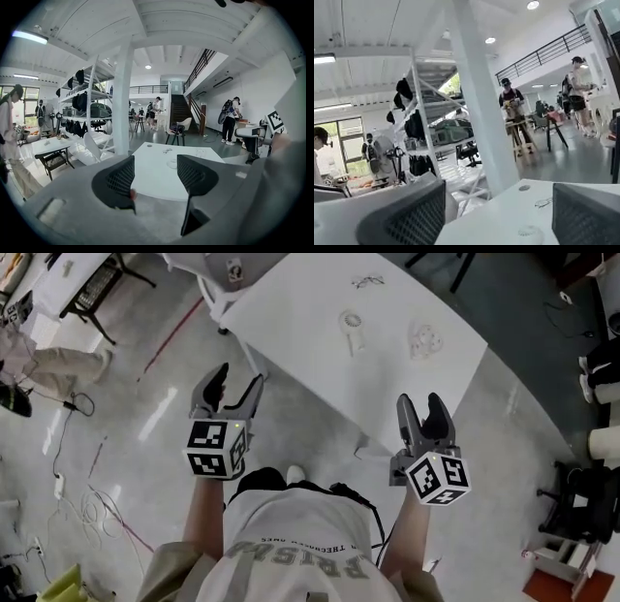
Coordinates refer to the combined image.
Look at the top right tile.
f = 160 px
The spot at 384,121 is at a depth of 550 centimeters.
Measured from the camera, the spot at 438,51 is 545 centimeters away.
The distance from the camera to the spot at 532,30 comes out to 632 centimeters.
